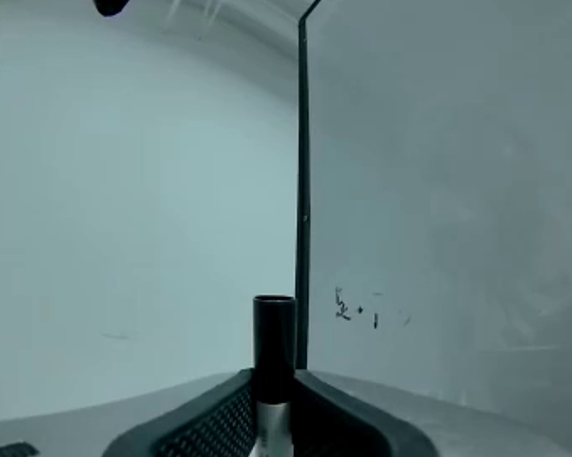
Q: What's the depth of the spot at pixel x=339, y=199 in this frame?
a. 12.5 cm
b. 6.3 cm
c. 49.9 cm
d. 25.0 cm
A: d
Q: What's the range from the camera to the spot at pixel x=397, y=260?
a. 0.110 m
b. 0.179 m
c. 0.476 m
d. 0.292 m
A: b
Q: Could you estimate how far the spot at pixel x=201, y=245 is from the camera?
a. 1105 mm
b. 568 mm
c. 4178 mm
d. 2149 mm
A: a
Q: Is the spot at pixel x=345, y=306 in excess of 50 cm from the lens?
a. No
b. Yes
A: a
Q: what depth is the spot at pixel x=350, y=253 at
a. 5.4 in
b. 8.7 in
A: b
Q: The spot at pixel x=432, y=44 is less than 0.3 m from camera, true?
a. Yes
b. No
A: a
